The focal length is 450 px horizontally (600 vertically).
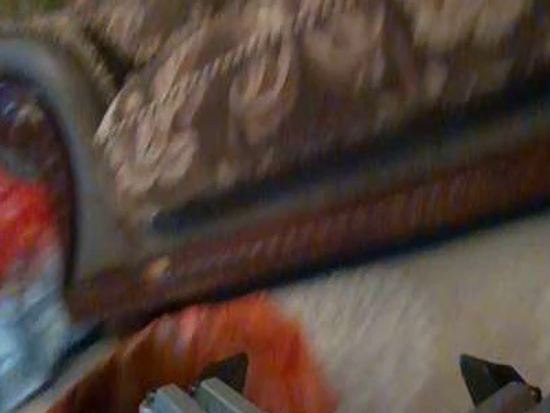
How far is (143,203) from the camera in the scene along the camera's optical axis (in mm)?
930

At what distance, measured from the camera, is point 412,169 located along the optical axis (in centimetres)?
84.4

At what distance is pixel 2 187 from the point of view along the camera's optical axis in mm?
1292

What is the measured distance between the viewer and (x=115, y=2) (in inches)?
39.34

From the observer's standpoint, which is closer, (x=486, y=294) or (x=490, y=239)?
(x=486, y=294)

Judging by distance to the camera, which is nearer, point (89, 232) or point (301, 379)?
point (301, 379)

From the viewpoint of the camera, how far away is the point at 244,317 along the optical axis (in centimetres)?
52.3

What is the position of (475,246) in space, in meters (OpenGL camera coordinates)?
(0.417, -0.062, -0.883)

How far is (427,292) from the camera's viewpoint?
2.764ft

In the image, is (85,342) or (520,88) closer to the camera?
(520,88)

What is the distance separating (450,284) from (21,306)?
104.2 centimetres

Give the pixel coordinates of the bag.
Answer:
[228, 342]

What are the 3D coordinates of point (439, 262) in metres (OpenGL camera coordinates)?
(0.344, -0.088, -0.894)

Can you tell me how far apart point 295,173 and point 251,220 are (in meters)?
0.130

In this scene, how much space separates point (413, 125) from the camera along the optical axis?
32.33 inches

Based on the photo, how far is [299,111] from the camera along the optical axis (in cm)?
77.9

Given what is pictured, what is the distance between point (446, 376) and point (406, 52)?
0.391m

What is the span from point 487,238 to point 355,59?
41.7 centimetres
